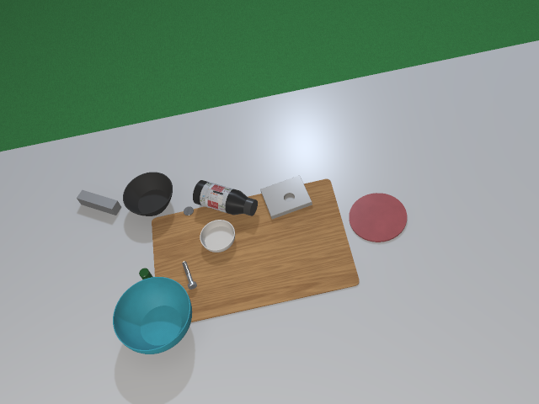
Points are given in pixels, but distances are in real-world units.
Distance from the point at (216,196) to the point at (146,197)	15 cm
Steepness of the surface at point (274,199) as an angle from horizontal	0°
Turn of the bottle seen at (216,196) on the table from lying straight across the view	24°
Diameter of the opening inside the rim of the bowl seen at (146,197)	9 cm
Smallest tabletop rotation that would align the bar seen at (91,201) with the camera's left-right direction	24°
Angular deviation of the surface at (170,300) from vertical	48°
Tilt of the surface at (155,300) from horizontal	43°
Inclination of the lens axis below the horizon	54°
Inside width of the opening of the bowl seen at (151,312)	12 cm
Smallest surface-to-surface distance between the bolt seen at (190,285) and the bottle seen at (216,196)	11 cm
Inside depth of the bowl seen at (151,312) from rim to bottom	5 cm
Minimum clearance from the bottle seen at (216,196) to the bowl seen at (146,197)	4 cm
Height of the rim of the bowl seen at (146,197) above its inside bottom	3 cm
